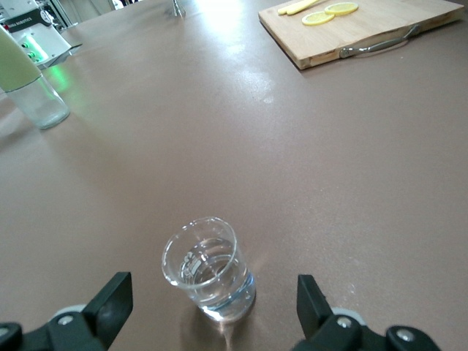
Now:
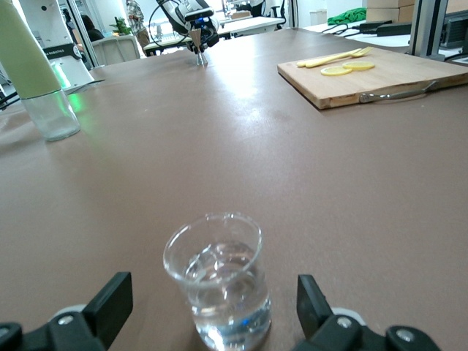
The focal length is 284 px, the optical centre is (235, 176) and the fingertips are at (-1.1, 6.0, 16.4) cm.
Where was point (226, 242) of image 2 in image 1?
[211, 240]
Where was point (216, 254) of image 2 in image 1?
[204, 251]
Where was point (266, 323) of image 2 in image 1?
[252, 293]
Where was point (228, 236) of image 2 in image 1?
[212, 234]
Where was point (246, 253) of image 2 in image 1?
[227, 247]
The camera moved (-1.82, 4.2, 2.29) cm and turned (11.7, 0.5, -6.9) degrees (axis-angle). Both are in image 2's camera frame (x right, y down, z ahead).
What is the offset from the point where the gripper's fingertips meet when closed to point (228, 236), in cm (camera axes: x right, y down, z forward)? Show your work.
In image 1: (212, 234)
Lens distortion: small
Corrected for the turn = (212, 234) rotated by (-11.7, -0.5, 6.9) degrees = (197, 294)
Disparity in y = 294 - 236 = 58 px
Pixels from centre = 294 - 176 = 118 px
Depth = (focal length * move down - pixels from centre * move ahead) / disparity = (284 * 4.2 - 118 * 2.29) / 58 = (1192.8 - 270.22) / 58 = 922.58 / 58 = 15.9 cm
Right of the camera = (x - centre x) * depth / focal length = (228 - 235) * 15.9 / 284 = -0.4 cm
Down from the camera = (y - centre y) * depth / focal length = (236 - 176) * 15.9 / 284 = 3.4 cm
From the fingertips = (right, down, depth) - fingertips = (-0.4, 3.4, 15.9) - (-1.1, 6.0, 16.4) = (0.7, -2.6, -0.5) cm
Is that point where the fingertips would close? no
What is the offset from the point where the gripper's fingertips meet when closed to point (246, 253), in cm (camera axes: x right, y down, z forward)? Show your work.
In image 1: (227, 247)
Lens distortion: small
Corrected for the turn = (227, 247) rotated by (-11.7, -0.5, 6.9) degrees = (211, 311)
Disparity in y = 311 - 253 = 58 px
Pixels from centre = 311 - 176 = 135 px
Depth = (focal length * move down - pixels from centre * move ahead) / disparity = (284 * 4.2 - 135 * 2.29) / 58 = (1192.8 - 309.15) / 58 = 883.65 / 58 = 15.2 cm
Right of the camera = (x - centre x) * depth / focal length = (246 - 235) * 15.2 / 284 = 0.6 cm
Down from the camera = (y - centre y) * depth / focal length = (253 - 176) * 15.2 / 284 = 4.1 cm
From the fingertips = (right, down, depth) - fingertips = (0.6, 4.1, 15.2) - (-1.1, 6.0, 16.4) = (1.7, -1.9, -1.2) cm
Is that point where the fingertips would close? no
